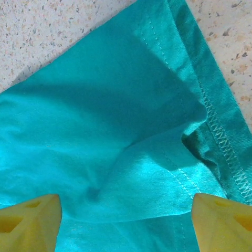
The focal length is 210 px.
I need to know whether the hemmed teal cloth @ (111, 132) is less than 72 mm from the hand's fingertips.
(A) Yes
(B) No
A

